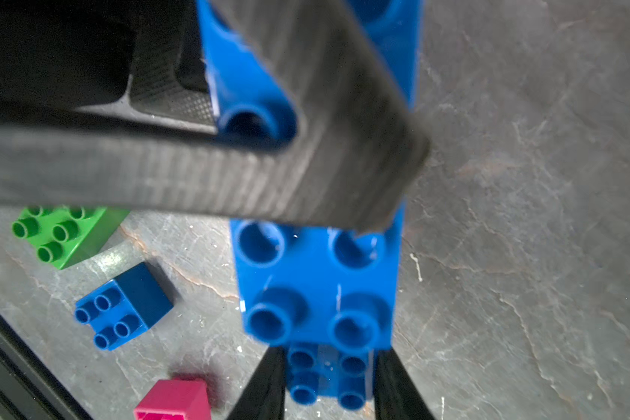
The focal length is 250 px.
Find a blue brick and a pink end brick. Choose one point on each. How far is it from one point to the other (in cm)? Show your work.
Blue brick: at (129, 304), depth: about 13.3 cm
Pink end brick: at (174, 408), depth: about 14.0 cm
Difference in the image plane: about 6.0 cm
Depth difference = 14.0 - 13.3 = 0.7 cm
Distance = sqrt(difference in the image plane^2 + depth difference^2) = sqrt(6.0^2 + 0.7^2) = 6.0 cm
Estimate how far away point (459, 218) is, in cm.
12.4
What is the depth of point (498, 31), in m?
0.106
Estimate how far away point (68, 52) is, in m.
0.060
